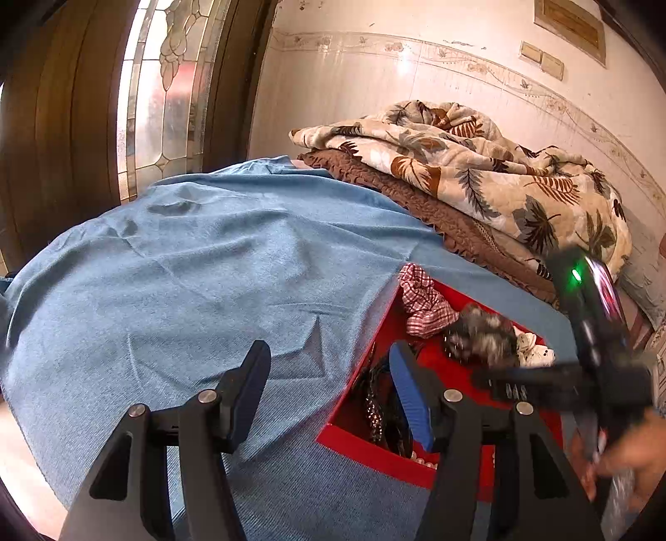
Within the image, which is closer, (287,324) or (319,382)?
(319,382)

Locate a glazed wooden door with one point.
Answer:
(167, 83)

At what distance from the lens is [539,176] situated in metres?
0.417

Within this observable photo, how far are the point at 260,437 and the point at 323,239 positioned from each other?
0.295 metres

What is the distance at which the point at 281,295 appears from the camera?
0.270m

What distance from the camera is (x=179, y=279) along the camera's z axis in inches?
9.62

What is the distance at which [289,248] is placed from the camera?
1.109 feet

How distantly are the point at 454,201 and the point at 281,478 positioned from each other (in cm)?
53.5

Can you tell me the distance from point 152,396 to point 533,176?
74.0 centimetres

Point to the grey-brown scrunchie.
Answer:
(479,333)

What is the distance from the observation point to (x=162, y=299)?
216 mm

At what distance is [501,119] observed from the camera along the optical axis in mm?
570

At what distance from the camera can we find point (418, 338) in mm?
256

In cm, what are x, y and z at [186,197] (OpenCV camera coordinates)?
(-26.3, -14.8, 39.5)

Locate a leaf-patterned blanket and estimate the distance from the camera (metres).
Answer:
(479, 179), 0.453 metres

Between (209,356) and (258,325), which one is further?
(258,325)

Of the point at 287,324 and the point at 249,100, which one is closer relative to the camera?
the point at 287,324

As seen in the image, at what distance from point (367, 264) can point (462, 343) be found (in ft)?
0.588

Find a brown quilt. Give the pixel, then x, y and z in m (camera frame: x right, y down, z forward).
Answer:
[437,217], at (0.237, -0.136, 0.521)

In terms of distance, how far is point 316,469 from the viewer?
13.5cm

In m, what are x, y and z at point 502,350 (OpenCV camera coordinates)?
(0.166, 0.070, 0.200)
